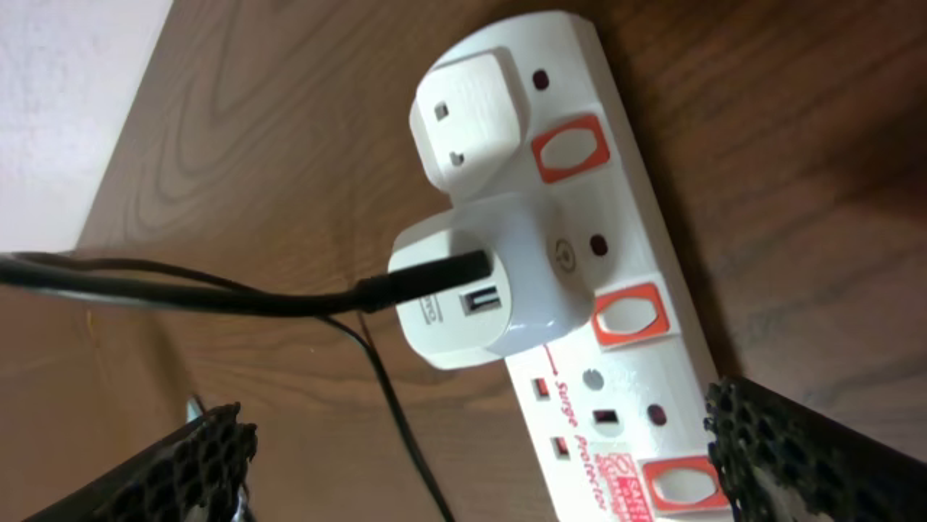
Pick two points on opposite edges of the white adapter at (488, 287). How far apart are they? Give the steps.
Physical span: about 4.5 cm
Edge pixels: (460, 208), (512, 354)
Span in pixels = sqrt((512 - 460)^2 + (354 - 208)^2) = 155 px
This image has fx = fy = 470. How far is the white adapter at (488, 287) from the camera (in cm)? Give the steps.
Distance = focal length * physical span / span in pixels = 470 * 4.5 / 155 = 13.6 cm
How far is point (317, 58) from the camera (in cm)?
26.5
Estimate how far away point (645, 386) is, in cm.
14.3
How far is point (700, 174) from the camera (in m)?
0.144
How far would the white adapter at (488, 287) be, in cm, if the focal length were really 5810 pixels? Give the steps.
Distance = focal length * physical span / span in pixels = 5810 * 4.5 / 155 = 168.7 cm
